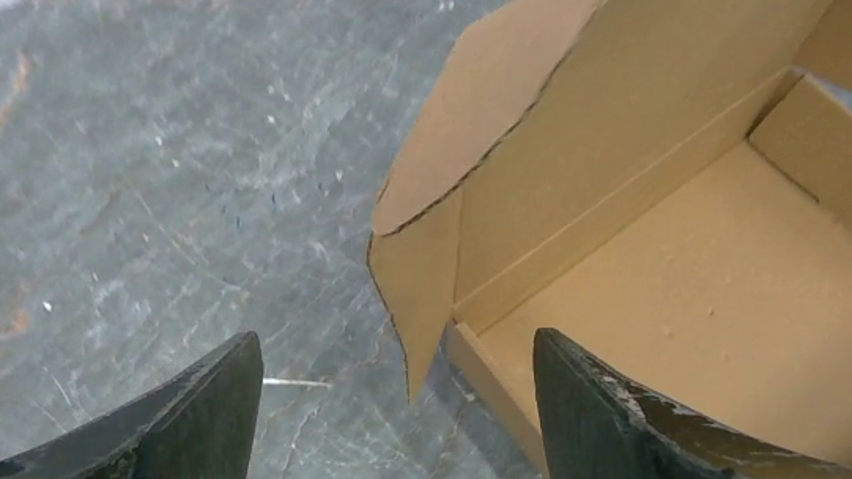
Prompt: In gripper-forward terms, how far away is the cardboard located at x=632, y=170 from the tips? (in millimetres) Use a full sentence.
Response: The cardboard located at x=632, y=170 lies ahead of the gripper tips, along the gripper axis, by 158 millimetres.

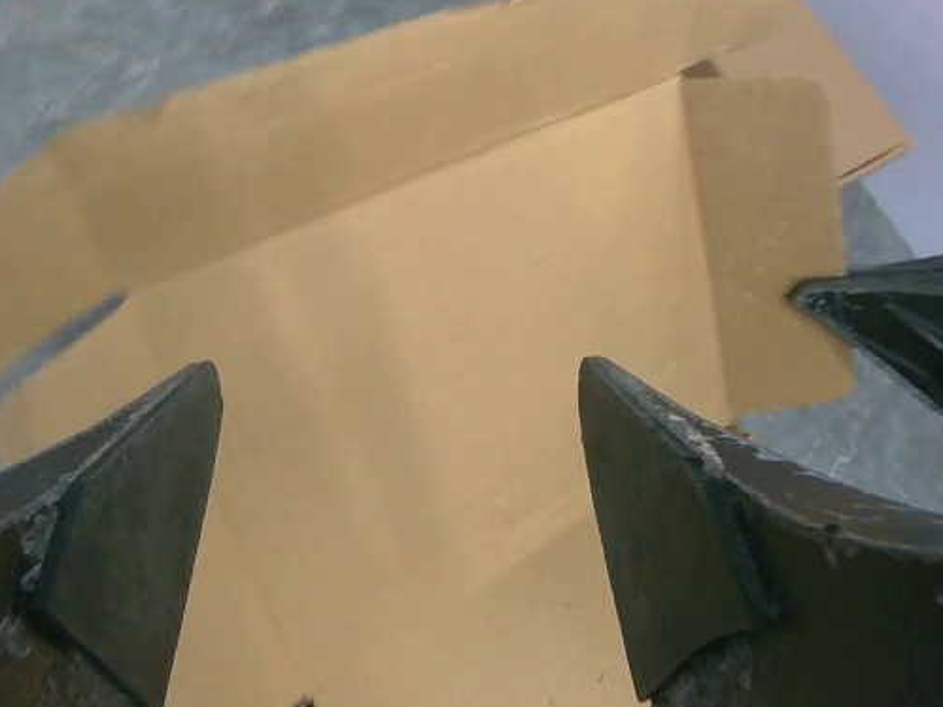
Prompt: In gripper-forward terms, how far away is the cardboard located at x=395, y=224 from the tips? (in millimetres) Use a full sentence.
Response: The cardboard located at x=395, y=224 lies ahead of the gripper tips, along the gripper axis, by 119 millimetres.

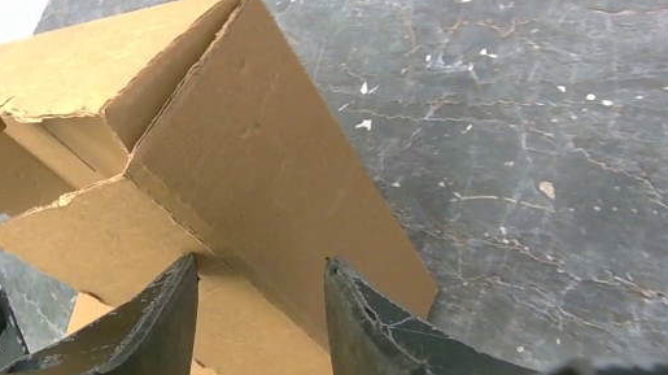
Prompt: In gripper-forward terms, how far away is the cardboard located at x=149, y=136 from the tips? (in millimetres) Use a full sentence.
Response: The cardboard located at x=149, y=136 lies ahead of the gripper tips, along the gripper axis, by 11 millimetres.

